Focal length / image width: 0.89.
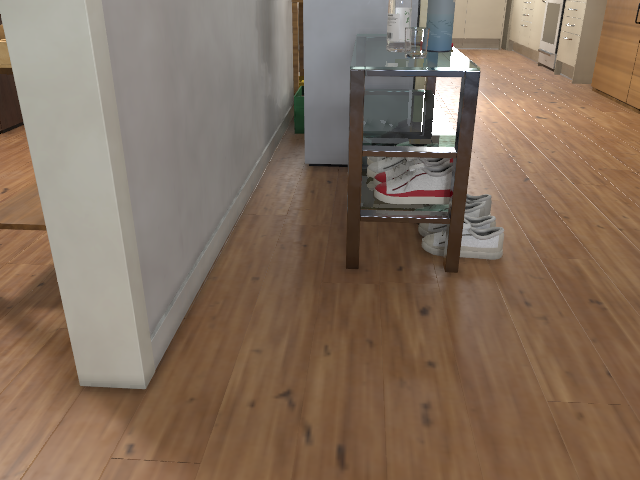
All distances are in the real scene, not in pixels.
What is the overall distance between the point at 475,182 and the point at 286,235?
111.0cm

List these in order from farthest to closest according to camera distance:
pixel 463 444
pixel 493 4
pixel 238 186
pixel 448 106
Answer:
pixel 493 4
pixel 448 106
pixel 238 186
pixel 463 444

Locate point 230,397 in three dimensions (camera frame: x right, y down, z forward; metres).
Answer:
(-0.216, 0.379, 1.383)

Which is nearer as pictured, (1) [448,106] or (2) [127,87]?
(2) [127,87]

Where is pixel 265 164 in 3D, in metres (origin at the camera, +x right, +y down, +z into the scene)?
(-0.290, -0.402, 3.058)

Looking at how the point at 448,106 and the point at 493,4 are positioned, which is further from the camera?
the point at 493,4

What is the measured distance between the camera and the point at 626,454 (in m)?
1.22

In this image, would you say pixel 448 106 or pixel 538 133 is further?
pixel 448 106

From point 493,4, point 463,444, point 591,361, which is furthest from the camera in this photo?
point 493,4

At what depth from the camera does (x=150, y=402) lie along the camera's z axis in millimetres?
1367

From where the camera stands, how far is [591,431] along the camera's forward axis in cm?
128.0

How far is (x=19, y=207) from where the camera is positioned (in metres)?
1.84

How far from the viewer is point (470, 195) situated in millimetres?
2428

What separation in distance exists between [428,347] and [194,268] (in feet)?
2.48

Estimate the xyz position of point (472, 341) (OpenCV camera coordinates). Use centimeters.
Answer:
(42.4, 28.2, 159.7)

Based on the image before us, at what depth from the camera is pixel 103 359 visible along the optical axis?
4.527ft

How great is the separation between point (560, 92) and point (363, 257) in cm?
386.9

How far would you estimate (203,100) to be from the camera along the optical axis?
188.2 centimetres

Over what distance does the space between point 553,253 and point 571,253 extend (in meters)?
0.07

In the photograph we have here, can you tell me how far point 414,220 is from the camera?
1902 millimetres

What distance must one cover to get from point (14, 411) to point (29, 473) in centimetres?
22.0

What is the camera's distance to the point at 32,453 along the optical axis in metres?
1.22

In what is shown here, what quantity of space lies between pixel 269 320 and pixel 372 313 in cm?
31.0
